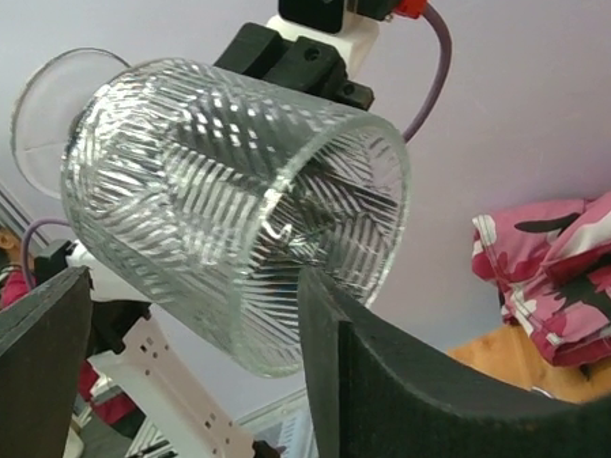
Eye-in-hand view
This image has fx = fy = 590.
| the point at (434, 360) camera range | 9.0 cm |
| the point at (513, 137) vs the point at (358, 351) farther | The point at (513, 137) |
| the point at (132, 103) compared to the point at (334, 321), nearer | The point at (334, 321) |
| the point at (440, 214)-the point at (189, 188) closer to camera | The point at (189, 188) |
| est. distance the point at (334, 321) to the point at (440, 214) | 71.9 cm |
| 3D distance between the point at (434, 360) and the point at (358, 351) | 1.1 cm |
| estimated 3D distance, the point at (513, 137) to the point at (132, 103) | 67.3 cm |
